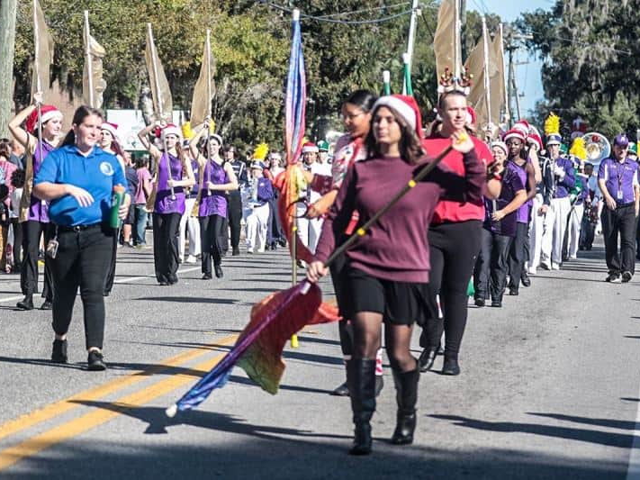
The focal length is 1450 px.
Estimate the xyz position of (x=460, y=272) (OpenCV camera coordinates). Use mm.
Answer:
(958, 221, 9875)

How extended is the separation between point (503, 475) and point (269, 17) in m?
47.0

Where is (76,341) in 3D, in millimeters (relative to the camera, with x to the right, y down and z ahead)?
(-1918, 800, 11408)

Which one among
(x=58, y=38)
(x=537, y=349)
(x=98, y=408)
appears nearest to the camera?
(x=98, y=408)

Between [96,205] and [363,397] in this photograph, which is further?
[96,205]

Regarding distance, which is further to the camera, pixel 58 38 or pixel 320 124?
pixel 320 124

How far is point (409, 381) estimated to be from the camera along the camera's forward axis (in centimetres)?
715

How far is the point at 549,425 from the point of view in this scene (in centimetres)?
804

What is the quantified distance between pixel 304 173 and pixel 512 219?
5.51m

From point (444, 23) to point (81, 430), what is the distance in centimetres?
1192

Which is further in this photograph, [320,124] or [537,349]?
[320,124]

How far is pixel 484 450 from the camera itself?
7.27 meters

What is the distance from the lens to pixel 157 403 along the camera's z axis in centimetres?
842

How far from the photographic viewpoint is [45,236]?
548 inches

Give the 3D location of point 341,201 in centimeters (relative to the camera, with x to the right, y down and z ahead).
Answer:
(11, -19, 719)

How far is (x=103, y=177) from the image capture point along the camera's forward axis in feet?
32.5

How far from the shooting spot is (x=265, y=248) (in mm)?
29308

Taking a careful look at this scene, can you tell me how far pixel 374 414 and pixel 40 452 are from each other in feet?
6.89

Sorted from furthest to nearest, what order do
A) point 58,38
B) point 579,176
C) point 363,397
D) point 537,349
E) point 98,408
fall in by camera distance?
point 58,38 > point 579,176 > point 537,349 > point 98,408 > point 363,397

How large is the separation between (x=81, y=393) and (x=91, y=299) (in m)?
1.12

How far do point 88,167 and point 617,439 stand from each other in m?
4.11

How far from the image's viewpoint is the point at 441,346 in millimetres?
11671

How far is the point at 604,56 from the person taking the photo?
58.4 m
